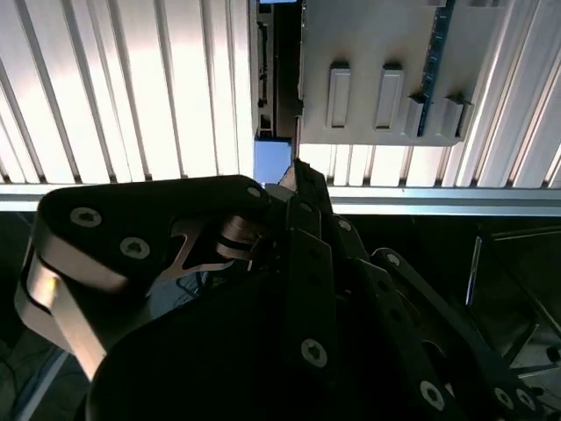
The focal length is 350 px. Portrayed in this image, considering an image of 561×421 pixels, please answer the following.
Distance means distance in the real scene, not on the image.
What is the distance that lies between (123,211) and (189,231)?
0.77 inches

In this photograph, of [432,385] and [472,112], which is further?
[472,112]

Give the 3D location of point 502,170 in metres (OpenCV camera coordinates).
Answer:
(0.237, -0.042, 0.369)

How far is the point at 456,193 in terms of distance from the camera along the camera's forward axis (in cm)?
38.3

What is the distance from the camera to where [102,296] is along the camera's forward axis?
72 millimetres

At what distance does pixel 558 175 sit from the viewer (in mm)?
371

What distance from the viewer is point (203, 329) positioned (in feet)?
0.221

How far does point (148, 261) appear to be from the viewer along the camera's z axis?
7.3 centimetres

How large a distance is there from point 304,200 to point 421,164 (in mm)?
285

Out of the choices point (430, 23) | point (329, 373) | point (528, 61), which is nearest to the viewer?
point (329, 373)

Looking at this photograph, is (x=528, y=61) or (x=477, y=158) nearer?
(x=528, y=61)

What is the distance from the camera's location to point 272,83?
0.177 metres

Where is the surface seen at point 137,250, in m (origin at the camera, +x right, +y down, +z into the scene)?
(-0.031, 0.009, 0.074)

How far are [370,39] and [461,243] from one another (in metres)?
1.276

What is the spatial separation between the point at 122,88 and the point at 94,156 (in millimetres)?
84

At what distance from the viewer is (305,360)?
0.063m

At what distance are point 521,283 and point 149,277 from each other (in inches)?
48.18

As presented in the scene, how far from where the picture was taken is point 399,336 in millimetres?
77

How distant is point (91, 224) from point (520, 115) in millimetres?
393

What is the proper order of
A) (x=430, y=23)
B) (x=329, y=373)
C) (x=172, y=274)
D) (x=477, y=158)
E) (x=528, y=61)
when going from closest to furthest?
(x=329, y=373), (x=172, y=274), (x=430, y=23), (x=528, y=61), (x=477, y=158)

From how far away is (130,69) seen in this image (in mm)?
319

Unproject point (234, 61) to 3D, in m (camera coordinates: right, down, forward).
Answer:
(-0.042, -0.136, 0.315)

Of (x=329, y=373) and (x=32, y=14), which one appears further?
(x=32, y=14)
